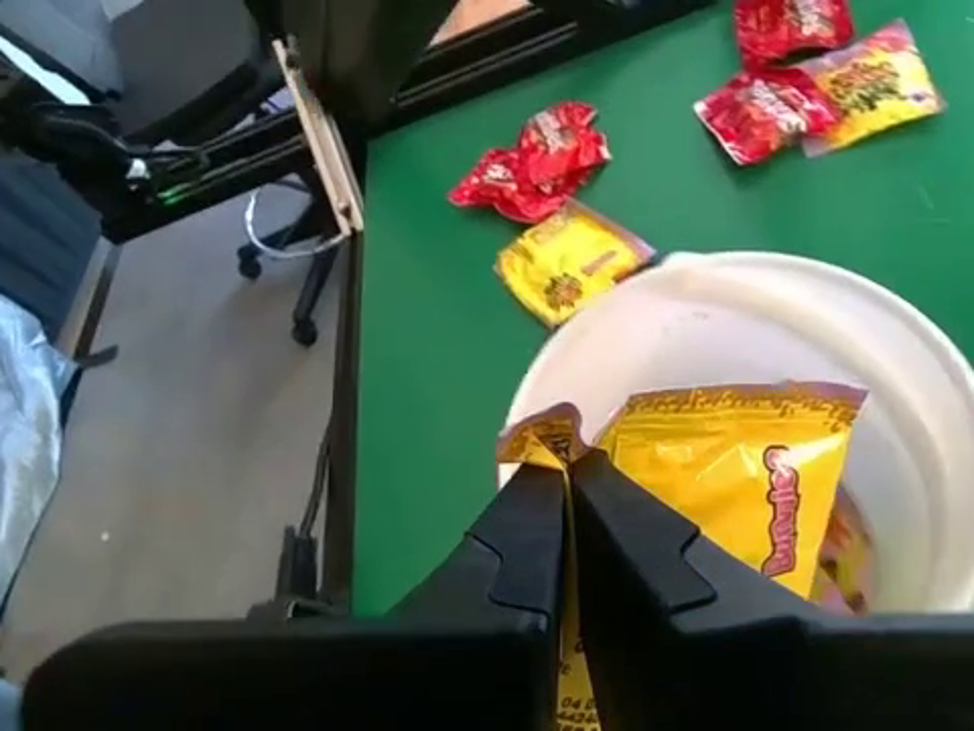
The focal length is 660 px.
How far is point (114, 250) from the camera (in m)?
2.30
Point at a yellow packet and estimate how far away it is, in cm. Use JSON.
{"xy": [573, 254], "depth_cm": 40.3}
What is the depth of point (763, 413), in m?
0.11
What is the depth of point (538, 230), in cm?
42.5
